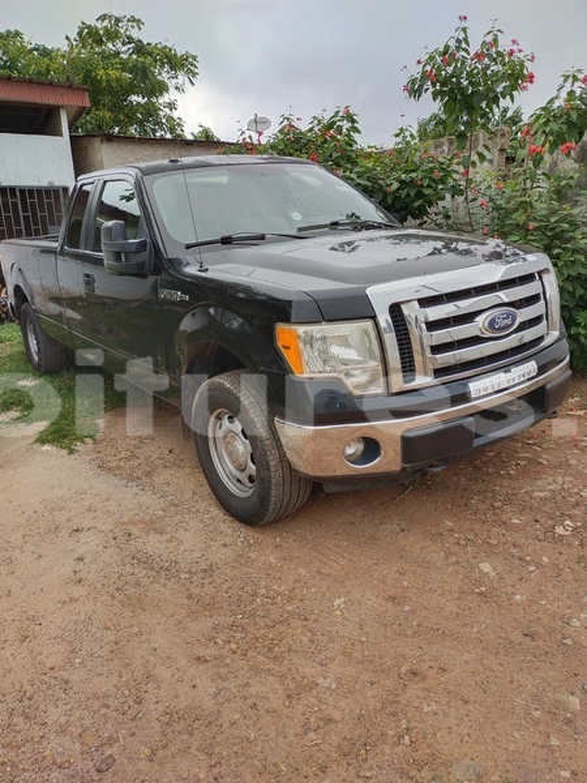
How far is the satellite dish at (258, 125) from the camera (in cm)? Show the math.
Edge pixels: (248, 121), (269, 128)
Physical size ≈ 25.2 cm
Size in the image = sqrt((269 - 248)^2 + (128 - 121)^2) = 22 px
Focal length ≈ 610 px
Depth = focal length * physical size / size in the image = 610 * 25.2 / 22 = 698.7 cm
